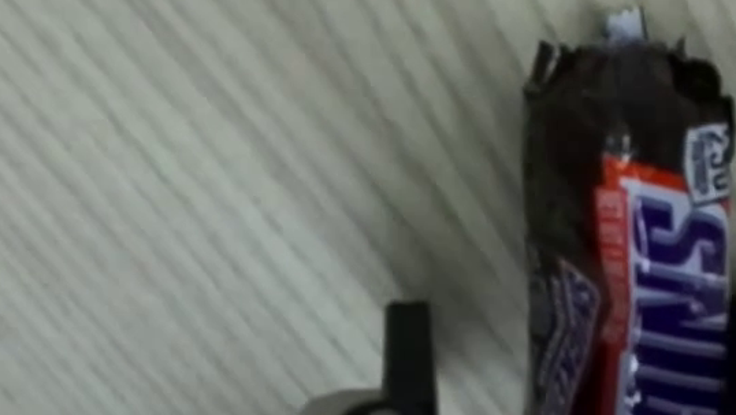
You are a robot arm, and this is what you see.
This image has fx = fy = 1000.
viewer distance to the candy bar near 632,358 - 14 centimeters
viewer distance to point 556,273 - 15 centimeters
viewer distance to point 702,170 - 14 centimeters
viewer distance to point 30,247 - 18 centimeters
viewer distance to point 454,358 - 18 centimeters
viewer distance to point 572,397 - 14 centimeters
